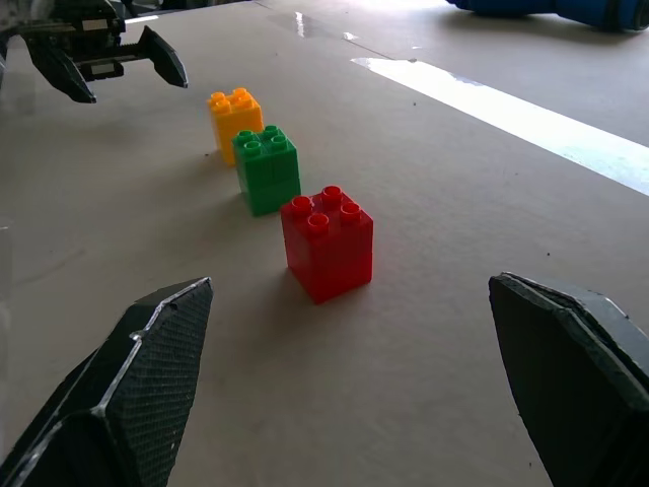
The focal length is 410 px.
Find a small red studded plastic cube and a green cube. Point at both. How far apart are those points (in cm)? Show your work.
Small red studded plastic cube: pixel (328, 228), depth ≈ 16.5 cm
Green cube: pixel (265, 154), depth ≈ 21.9 cm
Offset across the image ≈ 5.3 cm
Depth offset = 21.9 − 16.5 = 5.4 cm
Distance = √(offset across the image² + depth offset²) = √(5.3² + 5.4²) = 7.6 cm
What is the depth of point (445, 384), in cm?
15.0
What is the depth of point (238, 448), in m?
0.135
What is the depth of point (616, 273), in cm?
18.8
